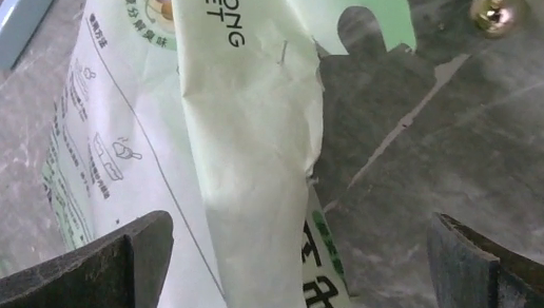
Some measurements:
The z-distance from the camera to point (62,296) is 9 centimeters.
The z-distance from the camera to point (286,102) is 17 centimeters.
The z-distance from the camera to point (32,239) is 44 centimeters.
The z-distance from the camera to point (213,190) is 16 centimeters.
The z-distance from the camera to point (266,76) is 18 centimeters.
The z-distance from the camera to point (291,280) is 14 centimeters.
